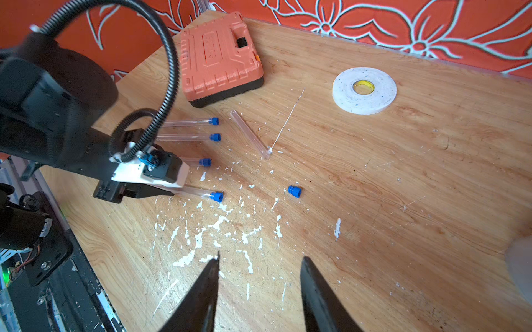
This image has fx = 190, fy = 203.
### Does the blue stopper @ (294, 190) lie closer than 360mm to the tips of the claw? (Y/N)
Y

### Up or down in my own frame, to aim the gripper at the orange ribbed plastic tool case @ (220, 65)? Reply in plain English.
Move up.

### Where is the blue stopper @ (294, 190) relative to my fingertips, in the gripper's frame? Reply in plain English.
Go 55mm right, 91mm down and 196mm forward.

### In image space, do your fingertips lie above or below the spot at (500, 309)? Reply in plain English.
In the photo, the fingertips are above the spot at (500, 309).

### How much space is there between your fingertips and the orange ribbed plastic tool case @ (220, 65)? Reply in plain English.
445mm, roughly.

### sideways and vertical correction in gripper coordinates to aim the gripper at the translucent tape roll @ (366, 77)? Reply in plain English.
Go 230mm right and 60mm up.

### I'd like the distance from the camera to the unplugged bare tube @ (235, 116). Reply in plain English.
Somewhere near 425mm.

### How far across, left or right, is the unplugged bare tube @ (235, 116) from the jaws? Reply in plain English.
60mm left.

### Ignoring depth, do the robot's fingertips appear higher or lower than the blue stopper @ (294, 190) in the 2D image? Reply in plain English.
In the 2D image, the robot's fingertips appear lower than the blue stopper @ (294, 190).

